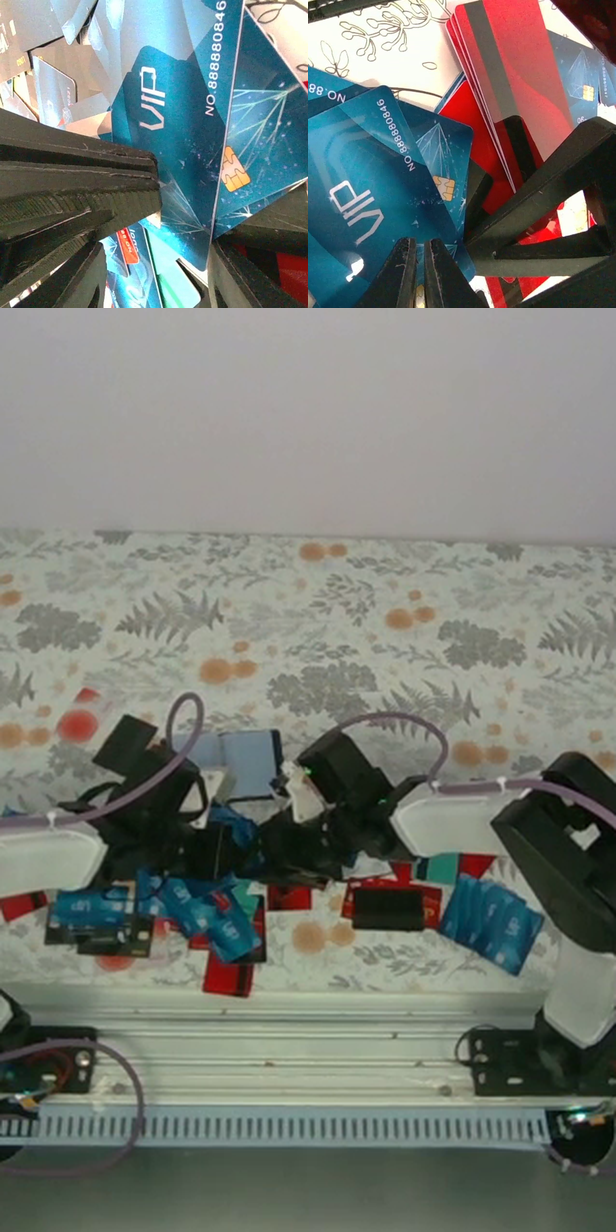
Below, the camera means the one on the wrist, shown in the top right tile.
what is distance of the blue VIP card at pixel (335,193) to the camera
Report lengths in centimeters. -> approx. 8.0 centimeters
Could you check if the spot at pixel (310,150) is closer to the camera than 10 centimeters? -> yep
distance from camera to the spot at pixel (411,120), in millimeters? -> approx. 97 millimeters
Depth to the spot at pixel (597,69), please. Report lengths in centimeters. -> approx. 18.7 centimeters
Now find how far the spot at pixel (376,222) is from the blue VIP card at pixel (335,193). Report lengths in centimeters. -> approx. 1.7 centimeters
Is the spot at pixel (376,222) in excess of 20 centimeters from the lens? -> nope
